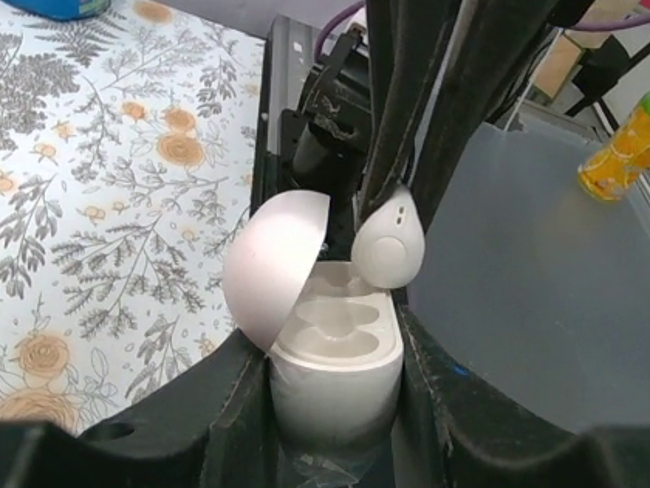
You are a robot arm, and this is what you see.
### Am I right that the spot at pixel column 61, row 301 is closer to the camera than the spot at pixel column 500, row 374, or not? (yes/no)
Yes

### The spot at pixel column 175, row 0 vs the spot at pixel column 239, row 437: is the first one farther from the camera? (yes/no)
Yes

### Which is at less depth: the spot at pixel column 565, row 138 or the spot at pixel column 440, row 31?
The spot at pixel column 440, row 31

